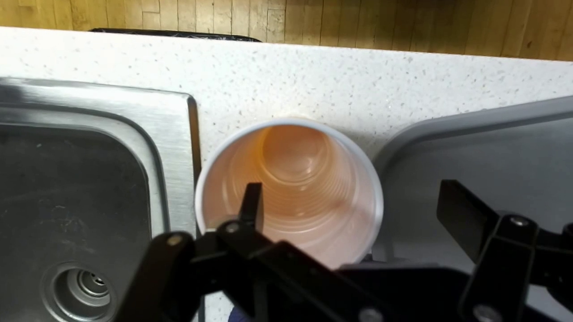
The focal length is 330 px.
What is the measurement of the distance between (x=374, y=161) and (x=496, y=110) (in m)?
0.096

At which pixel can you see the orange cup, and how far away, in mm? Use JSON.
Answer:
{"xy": [309, 237], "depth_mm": 209}

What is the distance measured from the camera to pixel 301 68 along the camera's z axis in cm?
25.7

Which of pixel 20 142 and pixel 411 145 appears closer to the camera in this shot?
pixel 411 145

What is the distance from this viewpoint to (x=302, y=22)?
3.445ft

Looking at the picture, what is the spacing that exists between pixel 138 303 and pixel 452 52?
1186mm

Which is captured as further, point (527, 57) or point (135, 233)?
point (527, 57)

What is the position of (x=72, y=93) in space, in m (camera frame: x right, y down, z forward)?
(-0.178, -0.052, 0.269)

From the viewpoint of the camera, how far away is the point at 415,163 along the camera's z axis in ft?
0.889

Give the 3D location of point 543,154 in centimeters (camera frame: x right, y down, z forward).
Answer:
(20.5, -0.2, 26.4)

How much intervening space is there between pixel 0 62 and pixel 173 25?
889 millimetres

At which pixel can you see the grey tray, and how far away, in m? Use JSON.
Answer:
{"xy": [501, 147], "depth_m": 0.264}

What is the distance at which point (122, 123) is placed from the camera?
27.6cm

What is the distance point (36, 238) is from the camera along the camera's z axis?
46.2 centimetres

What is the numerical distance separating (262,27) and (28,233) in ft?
2.779

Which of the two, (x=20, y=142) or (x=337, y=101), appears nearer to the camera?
(x=337, y=101)

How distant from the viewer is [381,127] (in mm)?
267

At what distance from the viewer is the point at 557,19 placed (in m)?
1.015

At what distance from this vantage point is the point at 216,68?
26.0cm
